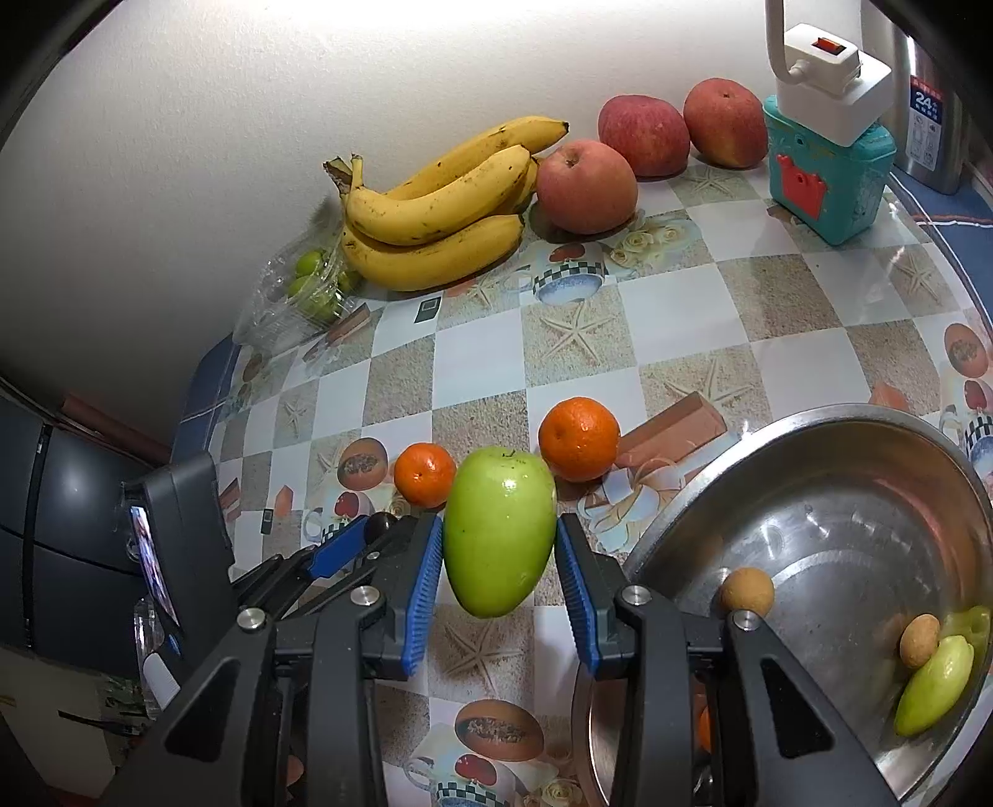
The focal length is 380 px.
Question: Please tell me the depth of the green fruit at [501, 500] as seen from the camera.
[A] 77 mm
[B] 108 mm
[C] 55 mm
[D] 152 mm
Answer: B

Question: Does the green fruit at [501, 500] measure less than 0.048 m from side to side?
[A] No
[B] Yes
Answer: B

